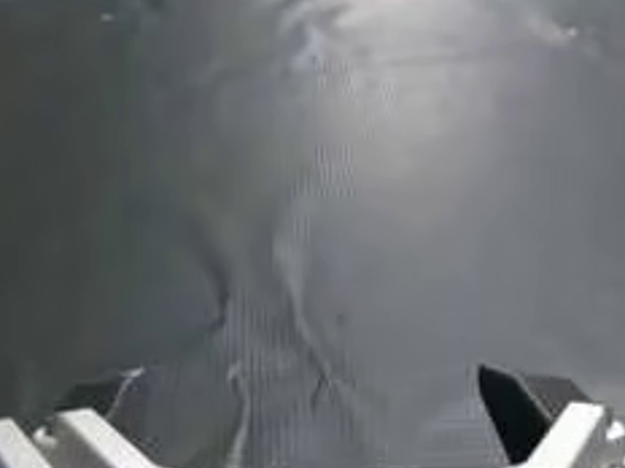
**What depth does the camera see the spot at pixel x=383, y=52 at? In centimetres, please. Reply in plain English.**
The z-distance from the camera to the spot at pixel x=383, y=52 is 48.4cm.

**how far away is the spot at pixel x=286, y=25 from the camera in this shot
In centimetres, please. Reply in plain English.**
Relative to the camera, the spot at pixel x=286, y=25 sits at a depth of 52.6cm.

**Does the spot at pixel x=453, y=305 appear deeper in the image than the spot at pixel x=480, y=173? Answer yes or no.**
no

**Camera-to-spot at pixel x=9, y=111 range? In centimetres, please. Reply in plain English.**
The spot at pixel x=9, y=111 appears at a camera distance of 46.3cm.

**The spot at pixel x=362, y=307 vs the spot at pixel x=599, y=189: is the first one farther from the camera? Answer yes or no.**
no

